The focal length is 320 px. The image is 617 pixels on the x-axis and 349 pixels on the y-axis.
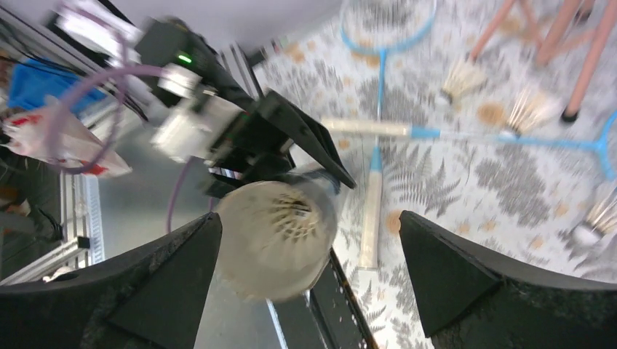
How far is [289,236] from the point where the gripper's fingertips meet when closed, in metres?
0.045

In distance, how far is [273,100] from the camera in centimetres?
26.7

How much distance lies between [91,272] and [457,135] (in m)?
0.543

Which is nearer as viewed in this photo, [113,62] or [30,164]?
[113,62]

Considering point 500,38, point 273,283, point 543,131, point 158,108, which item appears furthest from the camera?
point 158,108

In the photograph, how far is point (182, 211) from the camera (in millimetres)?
656

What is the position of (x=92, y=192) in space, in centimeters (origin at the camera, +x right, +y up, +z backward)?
(-54.1, -3.5, -76.7)

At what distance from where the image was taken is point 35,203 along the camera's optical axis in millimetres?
2133

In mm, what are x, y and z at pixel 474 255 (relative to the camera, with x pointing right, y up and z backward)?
(47, -22, -89)

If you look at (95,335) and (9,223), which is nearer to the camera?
(95,335)

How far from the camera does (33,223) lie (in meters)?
2.036

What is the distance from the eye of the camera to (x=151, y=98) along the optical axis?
2.576ft

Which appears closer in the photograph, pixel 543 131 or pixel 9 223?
pixel 543 131

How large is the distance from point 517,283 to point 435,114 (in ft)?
1.737

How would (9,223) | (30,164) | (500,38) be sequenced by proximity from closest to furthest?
(500,38) < (9,223) < (30,164)

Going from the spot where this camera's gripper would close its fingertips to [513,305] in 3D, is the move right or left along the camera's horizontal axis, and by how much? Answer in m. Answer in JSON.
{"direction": "right", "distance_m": 0.043}

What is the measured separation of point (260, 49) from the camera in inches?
30.23

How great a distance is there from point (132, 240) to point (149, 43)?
1.719 feet

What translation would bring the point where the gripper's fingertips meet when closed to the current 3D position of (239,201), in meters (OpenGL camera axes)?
(-0.038, 0.006, -0.022)

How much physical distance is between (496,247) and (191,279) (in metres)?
0.462

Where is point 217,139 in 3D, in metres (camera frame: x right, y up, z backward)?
(-0.084, 0.034, -0.283)

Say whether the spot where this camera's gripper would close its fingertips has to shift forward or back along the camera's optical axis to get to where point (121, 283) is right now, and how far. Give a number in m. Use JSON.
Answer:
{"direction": "back", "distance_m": 0.077}

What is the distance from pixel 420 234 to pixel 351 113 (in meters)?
0.506

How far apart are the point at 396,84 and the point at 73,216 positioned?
2.651ft

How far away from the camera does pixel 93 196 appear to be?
0.761 m

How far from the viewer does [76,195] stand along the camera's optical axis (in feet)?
2.568

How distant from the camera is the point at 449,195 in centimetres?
49.5
